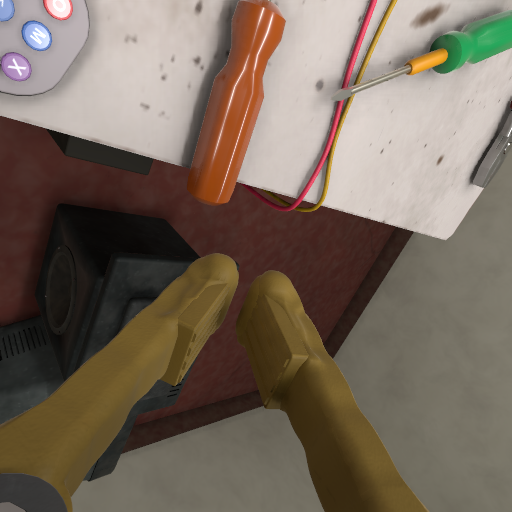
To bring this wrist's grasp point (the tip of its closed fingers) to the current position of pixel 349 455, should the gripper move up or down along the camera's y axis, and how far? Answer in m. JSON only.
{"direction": "down", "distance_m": 0.029}

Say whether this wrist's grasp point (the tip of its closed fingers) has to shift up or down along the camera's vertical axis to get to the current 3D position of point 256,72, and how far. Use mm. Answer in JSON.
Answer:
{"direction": "up", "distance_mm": 85}

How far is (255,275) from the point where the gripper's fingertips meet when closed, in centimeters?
136.6

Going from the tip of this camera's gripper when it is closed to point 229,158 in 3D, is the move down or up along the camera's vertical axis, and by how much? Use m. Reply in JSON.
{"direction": "up", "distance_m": 0.055}

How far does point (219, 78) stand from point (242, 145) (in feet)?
0.087

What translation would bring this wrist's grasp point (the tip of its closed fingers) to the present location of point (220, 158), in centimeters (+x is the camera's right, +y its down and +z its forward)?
(-0.8, -5.5, 1.5)

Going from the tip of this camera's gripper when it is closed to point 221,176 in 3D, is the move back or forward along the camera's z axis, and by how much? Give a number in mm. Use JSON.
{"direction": "forward", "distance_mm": 18}

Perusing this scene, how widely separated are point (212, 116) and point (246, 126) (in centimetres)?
1.4

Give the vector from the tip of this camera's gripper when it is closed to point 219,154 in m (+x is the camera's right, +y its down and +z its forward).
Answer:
(-0.008, -0.056, 0.014)

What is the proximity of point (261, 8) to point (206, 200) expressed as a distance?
2.89 inches

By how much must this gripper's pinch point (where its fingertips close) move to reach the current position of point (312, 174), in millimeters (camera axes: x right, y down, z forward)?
(40, -62, 75)

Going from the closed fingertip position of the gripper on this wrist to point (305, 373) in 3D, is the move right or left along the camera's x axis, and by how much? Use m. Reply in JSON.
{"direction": "right", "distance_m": 0.020}

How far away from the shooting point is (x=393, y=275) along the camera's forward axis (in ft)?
6.674

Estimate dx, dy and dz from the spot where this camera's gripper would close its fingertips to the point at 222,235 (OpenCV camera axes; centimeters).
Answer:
(-11.0, -8.6, 112.8)

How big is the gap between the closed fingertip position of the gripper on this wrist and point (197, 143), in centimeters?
6.7

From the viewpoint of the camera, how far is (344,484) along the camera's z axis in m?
0.077

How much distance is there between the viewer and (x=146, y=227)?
3.143ft

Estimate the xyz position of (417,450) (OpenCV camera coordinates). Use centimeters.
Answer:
(84.2, 101.4, 188.7)

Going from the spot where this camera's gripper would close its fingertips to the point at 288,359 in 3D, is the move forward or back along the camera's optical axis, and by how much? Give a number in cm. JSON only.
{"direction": "back", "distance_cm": 3.7}

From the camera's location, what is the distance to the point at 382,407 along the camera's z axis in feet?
6.666
